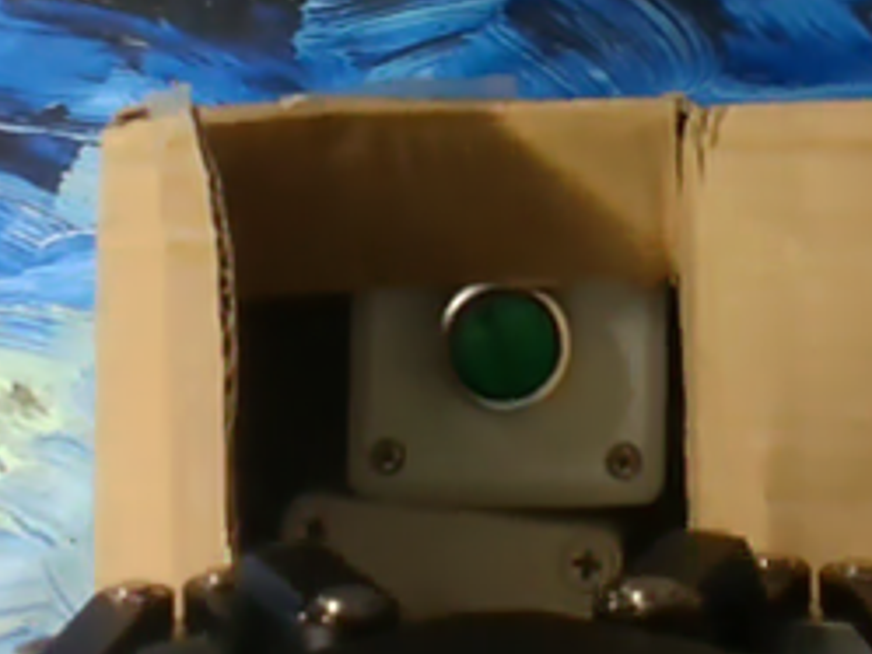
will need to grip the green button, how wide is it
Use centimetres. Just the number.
2.4
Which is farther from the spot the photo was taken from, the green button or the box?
green button
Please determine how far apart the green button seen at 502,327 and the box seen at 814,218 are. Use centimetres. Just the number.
7.7
